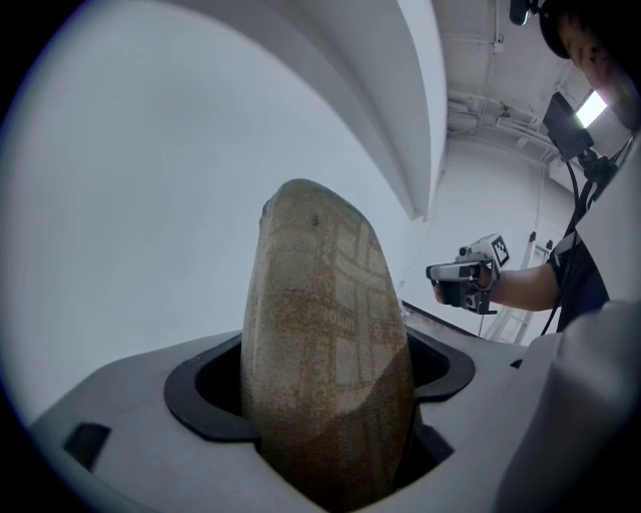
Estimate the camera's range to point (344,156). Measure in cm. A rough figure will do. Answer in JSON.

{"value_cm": 41}

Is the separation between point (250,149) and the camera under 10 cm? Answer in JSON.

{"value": false}

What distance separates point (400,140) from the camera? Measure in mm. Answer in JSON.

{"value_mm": 554}

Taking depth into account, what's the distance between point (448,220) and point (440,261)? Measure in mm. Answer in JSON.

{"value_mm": 689}

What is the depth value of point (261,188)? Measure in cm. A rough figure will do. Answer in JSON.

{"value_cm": 27}

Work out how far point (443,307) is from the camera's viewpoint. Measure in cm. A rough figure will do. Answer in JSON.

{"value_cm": 212}

